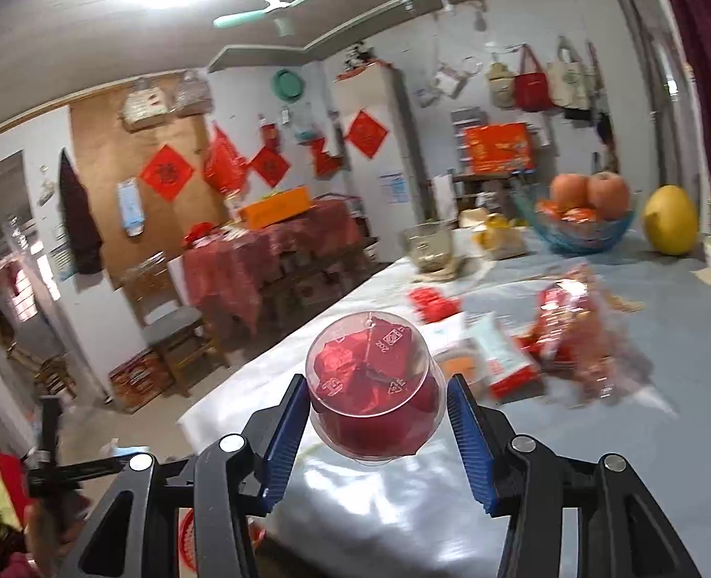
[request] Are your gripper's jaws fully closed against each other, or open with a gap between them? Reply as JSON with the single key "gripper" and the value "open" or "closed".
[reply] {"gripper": "open"}
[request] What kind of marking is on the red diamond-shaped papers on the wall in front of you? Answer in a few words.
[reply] Dark character-like markings
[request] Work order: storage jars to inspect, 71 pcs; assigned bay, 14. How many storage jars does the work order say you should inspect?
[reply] The work order lists 71 storage jars to inspect.
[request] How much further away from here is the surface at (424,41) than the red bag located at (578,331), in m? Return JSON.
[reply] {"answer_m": 1.85}
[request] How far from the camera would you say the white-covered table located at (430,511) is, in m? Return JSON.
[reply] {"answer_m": 0.18}
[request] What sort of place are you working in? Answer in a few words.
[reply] A cluttered room in a home
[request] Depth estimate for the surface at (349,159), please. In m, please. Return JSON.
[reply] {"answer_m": 2.85}
